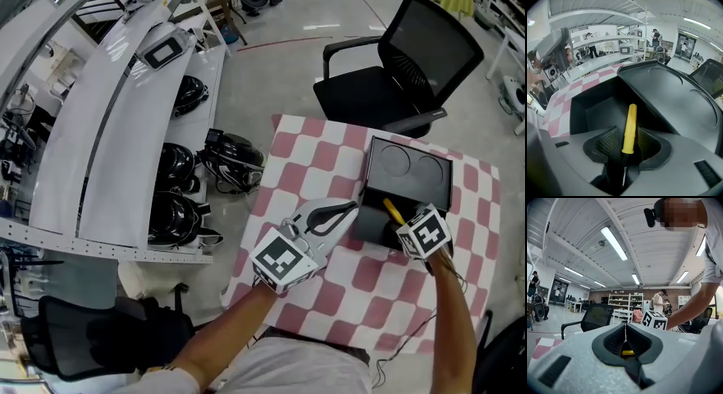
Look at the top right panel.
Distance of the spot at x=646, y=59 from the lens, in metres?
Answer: I'd say 1.975 m.
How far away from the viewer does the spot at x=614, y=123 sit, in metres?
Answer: The camera is 0.125 m from the spot at x=614, y=123.
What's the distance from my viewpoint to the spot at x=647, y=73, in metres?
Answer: 0.121 m.
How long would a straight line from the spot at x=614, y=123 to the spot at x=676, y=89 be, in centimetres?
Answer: Somewhere around 14.3 cm.
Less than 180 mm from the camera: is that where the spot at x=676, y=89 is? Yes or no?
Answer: yes
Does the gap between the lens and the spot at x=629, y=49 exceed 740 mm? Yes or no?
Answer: yes
